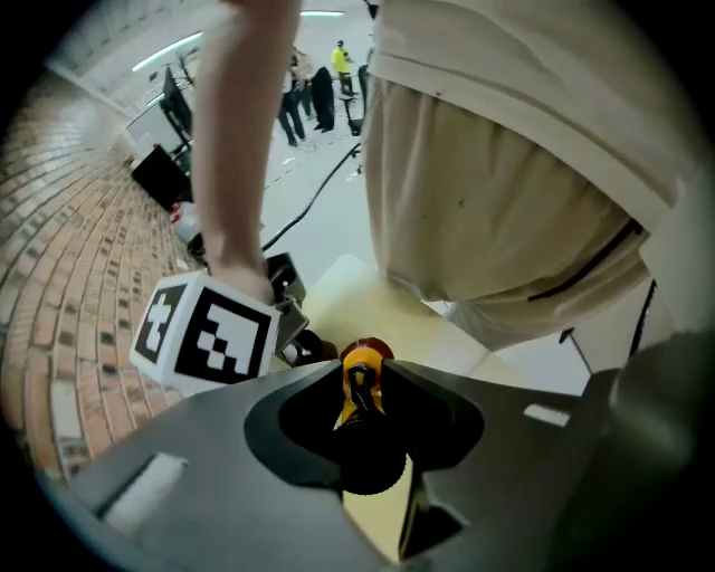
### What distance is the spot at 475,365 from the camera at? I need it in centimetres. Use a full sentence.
The spot at 475,365 lies at roughly 21.6 cm from the camera.

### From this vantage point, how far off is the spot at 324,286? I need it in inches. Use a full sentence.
Measured from the camera, the spot at 324,286 is 11.8 in away.

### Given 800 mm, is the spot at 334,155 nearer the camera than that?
no

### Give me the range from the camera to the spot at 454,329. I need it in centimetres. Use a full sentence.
The z-distance from the camera to the spot at 454,329 is 24.4 cm.

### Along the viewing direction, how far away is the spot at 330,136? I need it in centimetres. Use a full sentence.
From where the picture was taken, the spot at 330,136 is about 209.6 cm away.

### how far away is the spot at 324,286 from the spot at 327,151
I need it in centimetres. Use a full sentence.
The vector from the spot at 327,151 to the spot at 324,286 has a length of 236.3 cm.

